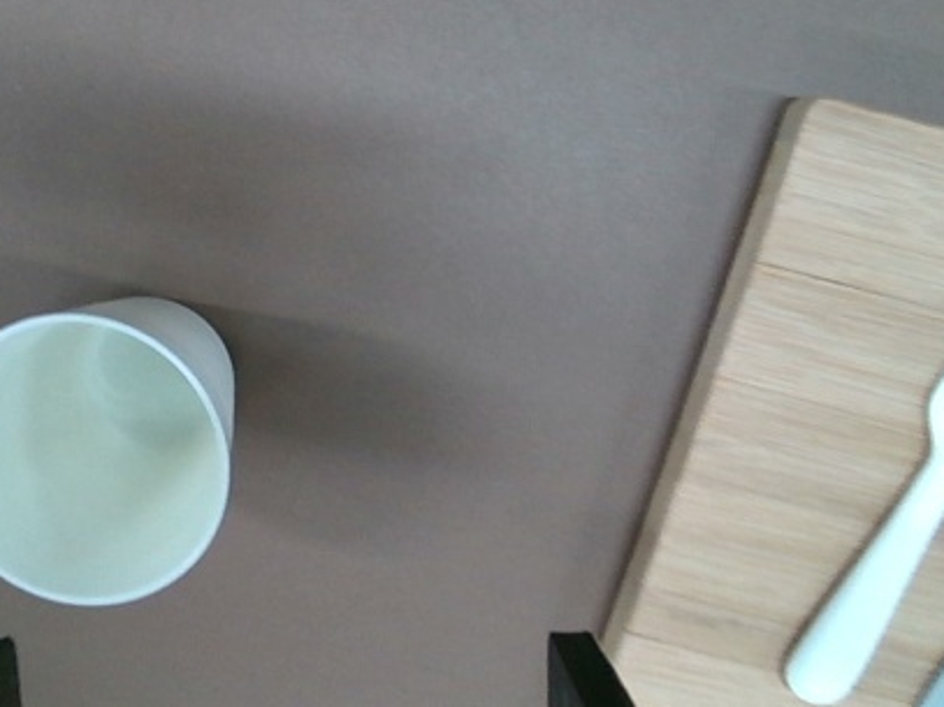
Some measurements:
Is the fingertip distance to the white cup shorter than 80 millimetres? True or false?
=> False
